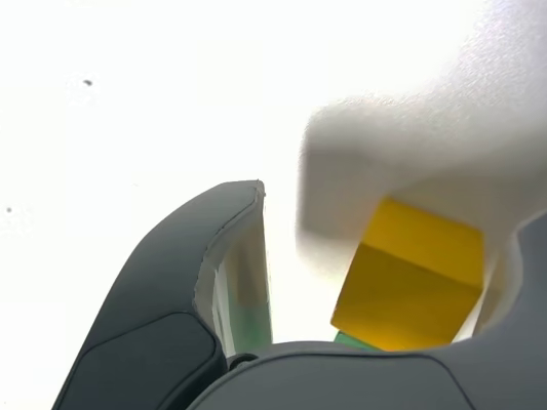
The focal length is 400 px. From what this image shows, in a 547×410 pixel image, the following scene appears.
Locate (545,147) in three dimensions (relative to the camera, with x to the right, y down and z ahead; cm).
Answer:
(9.0, -1.9, 13.6)

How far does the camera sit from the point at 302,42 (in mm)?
154

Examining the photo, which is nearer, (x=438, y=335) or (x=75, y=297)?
(x=438, y=335)

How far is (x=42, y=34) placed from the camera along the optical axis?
0.671 feet

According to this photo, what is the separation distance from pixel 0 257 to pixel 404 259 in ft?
1.099

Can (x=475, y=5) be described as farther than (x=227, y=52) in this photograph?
No

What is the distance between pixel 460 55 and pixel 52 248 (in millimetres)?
280

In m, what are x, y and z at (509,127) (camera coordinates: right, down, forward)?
(0.079, -0.026, 0.138)

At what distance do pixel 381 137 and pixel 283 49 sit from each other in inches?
2.01

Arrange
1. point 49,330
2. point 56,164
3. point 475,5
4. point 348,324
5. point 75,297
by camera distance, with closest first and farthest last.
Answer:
1. point 475,5
2. point 348,324
3. point 56,164
4. point 75,297
5. point 49,330

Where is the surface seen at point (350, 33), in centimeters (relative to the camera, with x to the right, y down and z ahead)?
(2.7, -6.1, 14.6)

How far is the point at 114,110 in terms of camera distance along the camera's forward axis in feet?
0.676

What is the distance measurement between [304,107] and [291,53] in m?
0.021

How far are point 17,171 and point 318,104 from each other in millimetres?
217

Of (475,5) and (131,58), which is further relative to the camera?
(131,58)

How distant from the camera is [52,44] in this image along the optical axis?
0.671 ft

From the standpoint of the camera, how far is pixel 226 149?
18.7 centimetres

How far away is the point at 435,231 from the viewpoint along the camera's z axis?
15.0 centimetres

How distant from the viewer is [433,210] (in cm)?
16.0

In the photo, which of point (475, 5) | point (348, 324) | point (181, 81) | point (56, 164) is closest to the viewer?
point (475, 5)

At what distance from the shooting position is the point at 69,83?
0.211 metres

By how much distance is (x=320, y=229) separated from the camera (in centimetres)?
18.5

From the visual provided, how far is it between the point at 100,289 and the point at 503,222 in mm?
253
